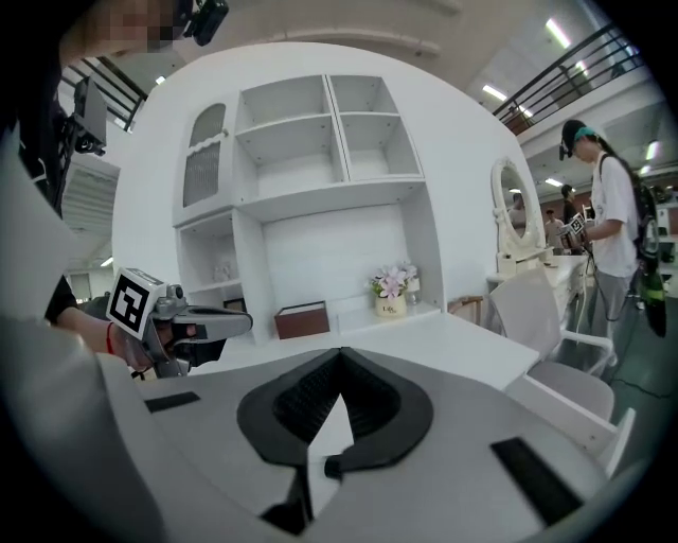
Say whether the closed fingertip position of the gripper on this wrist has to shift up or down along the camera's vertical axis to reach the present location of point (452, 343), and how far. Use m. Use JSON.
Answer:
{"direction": "down", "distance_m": 0.142}

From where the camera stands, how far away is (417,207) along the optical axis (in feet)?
1.985

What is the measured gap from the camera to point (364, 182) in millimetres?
497

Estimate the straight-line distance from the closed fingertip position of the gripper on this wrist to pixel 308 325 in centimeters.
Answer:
51.0

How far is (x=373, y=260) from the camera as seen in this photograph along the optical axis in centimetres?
76.6

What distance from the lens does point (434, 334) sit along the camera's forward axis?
1.390 feet

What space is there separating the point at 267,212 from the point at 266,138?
0.328 m

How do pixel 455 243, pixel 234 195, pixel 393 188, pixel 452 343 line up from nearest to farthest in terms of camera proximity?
1. pixel 452 343
2. pixel 234 195
3. pixel 393 188
4. pixel 455 243

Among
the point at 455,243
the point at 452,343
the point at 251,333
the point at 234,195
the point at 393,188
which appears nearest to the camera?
the point at 452,343

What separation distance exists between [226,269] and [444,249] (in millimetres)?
1093

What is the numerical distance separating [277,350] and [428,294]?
63.8 cm

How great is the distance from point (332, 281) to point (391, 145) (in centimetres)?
72.6

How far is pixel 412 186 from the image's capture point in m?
0.548

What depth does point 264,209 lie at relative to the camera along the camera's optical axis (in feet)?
1.828

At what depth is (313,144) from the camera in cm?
63.4

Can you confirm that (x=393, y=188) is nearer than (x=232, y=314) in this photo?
No

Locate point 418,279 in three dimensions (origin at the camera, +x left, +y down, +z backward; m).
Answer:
(-0.365, 0.040, -0.699)

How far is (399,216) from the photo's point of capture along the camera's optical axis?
76.2 cm

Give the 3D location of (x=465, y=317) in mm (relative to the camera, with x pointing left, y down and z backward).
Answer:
(-766, 287, -812)

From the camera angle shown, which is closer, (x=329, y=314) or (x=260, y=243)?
(x=260, y=243)

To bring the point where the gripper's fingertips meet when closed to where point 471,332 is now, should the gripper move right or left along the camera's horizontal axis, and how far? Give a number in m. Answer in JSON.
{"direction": "right", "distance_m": 0.393}

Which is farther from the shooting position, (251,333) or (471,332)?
(251,333)

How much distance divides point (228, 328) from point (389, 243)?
738 millimetres

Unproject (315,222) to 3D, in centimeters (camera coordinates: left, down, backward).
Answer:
(12.1, -23.2, -73.9)

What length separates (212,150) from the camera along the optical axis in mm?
437

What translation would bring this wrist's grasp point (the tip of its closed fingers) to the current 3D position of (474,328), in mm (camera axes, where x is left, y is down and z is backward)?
(-415, 123, -282)

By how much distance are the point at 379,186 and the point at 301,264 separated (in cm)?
48.0
